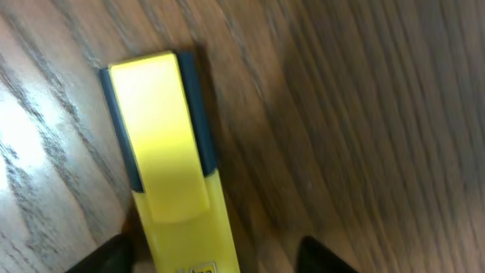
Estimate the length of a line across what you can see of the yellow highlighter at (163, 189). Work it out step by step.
Physical size ≈ 2.4 cm
Edges: (133, 196), (219, 177)
Size in pixels = √((219 − 133)² + (196 − 177)²) = 88 px
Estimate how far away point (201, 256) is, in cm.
8.5
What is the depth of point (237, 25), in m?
0.083
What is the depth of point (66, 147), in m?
0.086
